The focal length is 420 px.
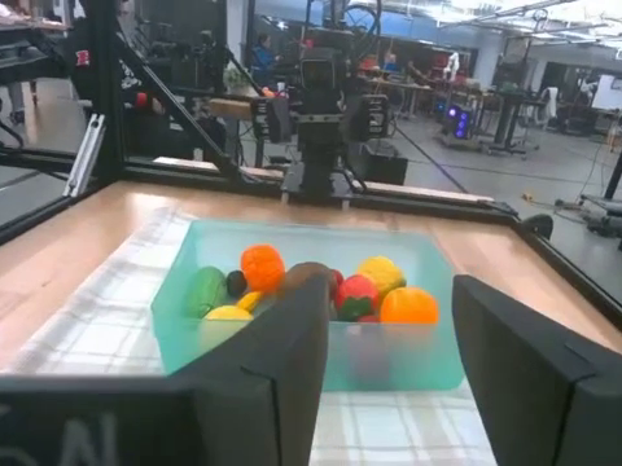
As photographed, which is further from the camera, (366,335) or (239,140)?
(239,140)

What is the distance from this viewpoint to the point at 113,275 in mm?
449

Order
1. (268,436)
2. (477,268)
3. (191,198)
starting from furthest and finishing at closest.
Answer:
(191,198)
(477,268)
(268,436)

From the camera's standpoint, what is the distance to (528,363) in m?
0.066

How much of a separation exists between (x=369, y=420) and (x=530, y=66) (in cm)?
551.2

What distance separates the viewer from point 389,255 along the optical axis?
0.473m

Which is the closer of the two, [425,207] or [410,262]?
[410,262]

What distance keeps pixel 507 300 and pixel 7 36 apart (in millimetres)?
985

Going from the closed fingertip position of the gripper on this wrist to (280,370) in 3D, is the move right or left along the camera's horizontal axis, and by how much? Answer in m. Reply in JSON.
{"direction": "left", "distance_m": 0.024}

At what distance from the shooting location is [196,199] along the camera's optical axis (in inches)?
28.11

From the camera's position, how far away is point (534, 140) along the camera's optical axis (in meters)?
4.948

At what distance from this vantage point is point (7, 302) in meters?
0.404

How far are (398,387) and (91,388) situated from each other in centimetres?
32.5

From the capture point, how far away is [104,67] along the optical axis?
0.691 m

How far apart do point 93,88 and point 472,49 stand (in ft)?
16.582

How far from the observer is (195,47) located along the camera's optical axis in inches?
85.20

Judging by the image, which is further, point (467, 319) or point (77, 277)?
point (77, 277)

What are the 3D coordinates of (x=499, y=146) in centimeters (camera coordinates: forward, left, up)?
(492.8, -230.0, 105.0)

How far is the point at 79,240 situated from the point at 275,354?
0.544m

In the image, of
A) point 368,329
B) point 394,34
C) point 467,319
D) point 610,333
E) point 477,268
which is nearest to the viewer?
point 467,319

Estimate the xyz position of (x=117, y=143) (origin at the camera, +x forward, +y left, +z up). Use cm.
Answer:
(73.8, 32.6, 15.3)

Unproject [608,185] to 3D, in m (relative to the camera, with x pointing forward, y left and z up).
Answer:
(3.796, -2.869, 0.456)

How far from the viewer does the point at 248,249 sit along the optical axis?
443 mm

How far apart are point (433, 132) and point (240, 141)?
3.736 meters

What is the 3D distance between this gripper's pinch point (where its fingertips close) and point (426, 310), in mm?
274

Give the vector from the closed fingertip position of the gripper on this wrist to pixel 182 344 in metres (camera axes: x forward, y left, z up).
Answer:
(0.188, 0.107, -0.059)

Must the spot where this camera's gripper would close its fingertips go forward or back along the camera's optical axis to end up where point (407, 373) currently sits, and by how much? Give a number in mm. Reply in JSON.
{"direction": "forward", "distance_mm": 215}
